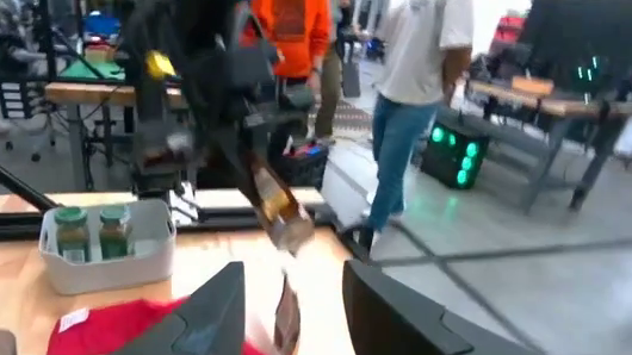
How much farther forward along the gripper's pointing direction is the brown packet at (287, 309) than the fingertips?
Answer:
~12.3in
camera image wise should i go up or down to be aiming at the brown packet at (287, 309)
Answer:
down
